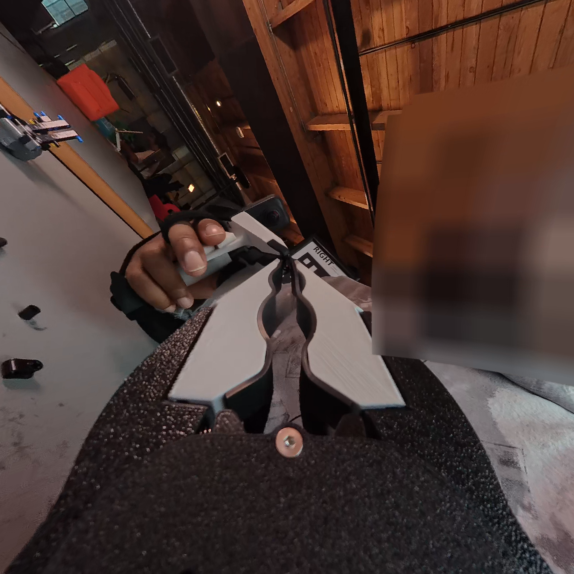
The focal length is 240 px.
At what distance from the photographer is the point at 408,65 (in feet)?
7.91

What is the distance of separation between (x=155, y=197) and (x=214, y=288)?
117.7 cm

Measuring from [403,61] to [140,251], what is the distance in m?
3.40

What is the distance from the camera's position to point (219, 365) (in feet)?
0.24

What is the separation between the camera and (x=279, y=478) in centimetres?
4.7

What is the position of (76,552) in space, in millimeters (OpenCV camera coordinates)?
(-33, 42, 38)

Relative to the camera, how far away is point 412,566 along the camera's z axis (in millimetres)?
37

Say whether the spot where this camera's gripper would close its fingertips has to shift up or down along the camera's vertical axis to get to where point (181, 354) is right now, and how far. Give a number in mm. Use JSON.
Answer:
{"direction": "down", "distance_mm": 36}

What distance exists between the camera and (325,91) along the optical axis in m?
3.45

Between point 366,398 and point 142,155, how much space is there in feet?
13.70

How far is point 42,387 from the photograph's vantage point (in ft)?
0.47

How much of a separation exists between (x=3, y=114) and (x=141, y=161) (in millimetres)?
3641

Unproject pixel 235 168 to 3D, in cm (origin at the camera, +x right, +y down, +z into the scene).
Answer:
(-87.9, -203.7, 412.7)

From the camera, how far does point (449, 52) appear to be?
209.0 centimetres

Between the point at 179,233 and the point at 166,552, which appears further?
the point at 179,233

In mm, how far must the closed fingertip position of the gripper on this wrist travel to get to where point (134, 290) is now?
146

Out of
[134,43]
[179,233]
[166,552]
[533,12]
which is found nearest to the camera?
[166,552]

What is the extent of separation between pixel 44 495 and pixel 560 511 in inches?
12.71

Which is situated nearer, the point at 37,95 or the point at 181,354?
the point at 181,354

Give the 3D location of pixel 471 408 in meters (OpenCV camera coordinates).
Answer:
(0.180, 0.119, 0.235)

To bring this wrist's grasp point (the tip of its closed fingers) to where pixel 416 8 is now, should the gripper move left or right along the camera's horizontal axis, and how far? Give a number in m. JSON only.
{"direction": "right", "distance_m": 1.116}

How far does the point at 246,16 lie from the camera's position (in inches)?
119.32

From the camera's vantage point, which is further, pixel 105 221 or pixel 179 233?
pixel 105 221

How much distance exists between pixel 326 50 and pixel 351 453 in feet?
13.89

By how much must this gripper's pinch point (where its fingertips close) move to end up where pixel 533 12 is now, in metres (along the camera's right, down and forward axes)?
(1.650, -1.819, 1.457)

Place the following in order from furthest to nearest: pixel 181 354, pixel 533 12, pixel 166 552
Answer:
pixel 533 12 > pixel 181 354 > pixel 166 552

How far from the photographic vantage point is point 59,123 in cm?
34.4
